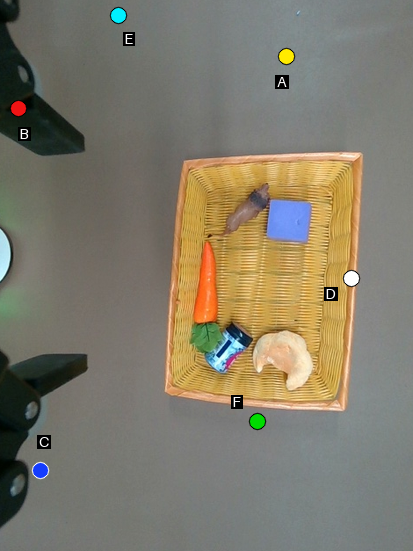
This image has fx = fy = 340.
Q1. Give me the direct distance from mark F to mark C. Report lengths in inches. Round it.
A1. 18

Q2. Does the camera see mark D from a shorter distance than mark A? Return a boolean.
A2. True

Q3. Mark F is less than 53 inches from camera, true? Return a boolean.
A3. True

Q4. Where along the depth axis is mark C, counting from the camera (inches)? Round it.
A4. 26

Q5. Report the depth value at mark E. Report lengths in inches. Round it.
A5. 26

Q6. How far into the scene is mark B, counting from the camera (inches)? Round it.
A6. 4

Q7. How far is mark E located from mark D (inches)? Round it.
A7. 26

